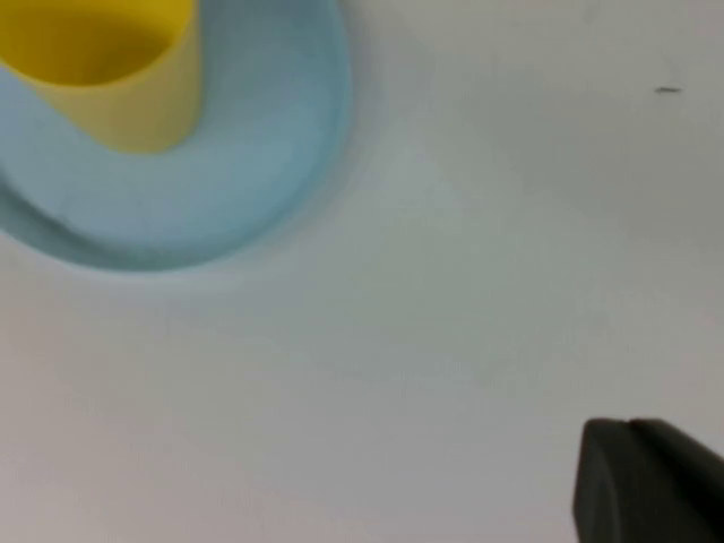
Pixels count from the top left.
[request] What's the camera's distance to the spot at pixel (502, 480), in inches? A rough figure will do. Say it as you would aloud.
[reply] thirteen inches
[request] What's the camera's distance to the spot at pixel (534, 218), in inches? A rough figure will do. Say it as you would aloud.
[reply] fourteen inches
[request] What's the camera's distance to the spot at pixel (470, 472), in inches? A rough figure will do. Say it as you would aloud.
[reply] thirteen inches
[request] What's the camera's distance to the spot at pixel (384, 408), in inches? A rough figure will do. Say it as you would aloud.
[reply] thirteen inches
